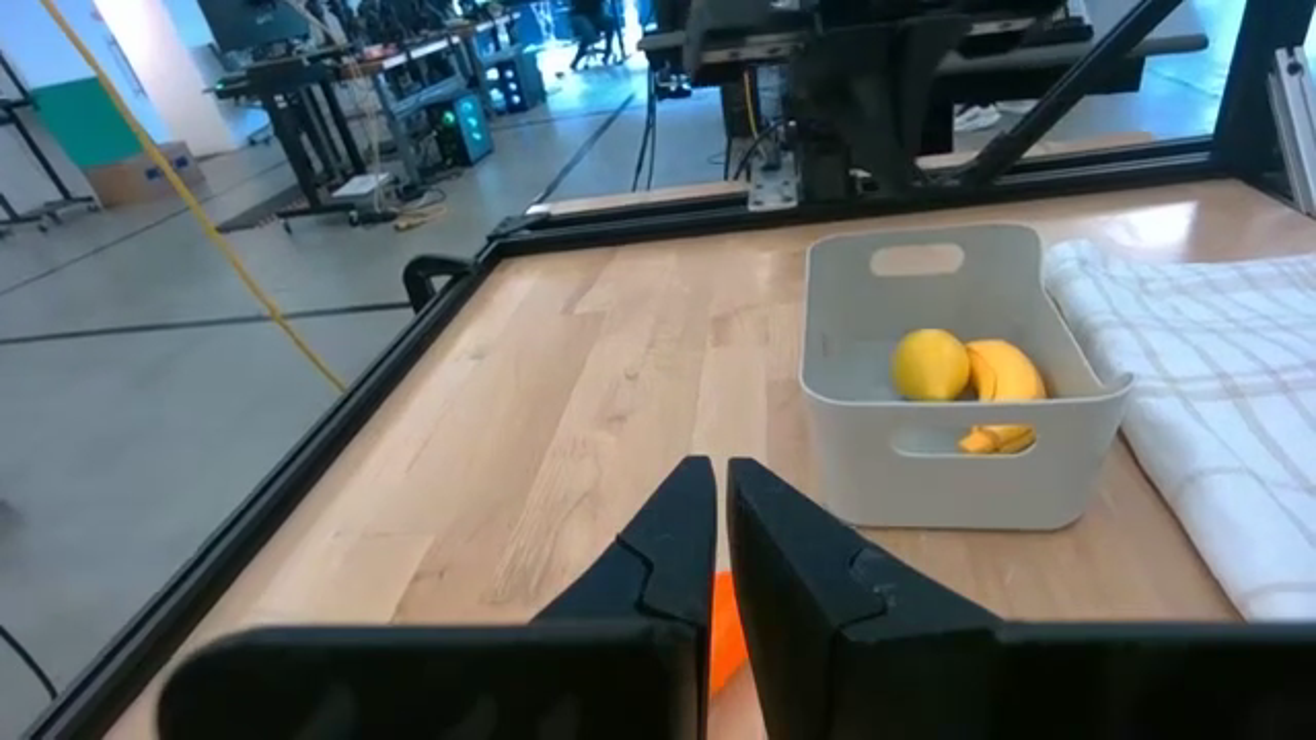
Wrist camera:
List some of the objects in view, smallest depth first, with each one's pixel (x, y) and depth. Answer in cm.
- gray plastic basket: [883, 459]; 29.9 cm
- white checkered cloth: [1220, 418]; 32.4 cm
- yellow banana: [1000, 371]; 36.4 cm
- yellow lemon: [932, 364]; 37.6 cm
- black standing desk: [299, 97]; 391.0 cm
- black computer tower: [461, 128]; 443.0 cm
- cardboard box: [136, 177]; 512.2 cm
- black computer tower: [513, 72]; 512.6 cm

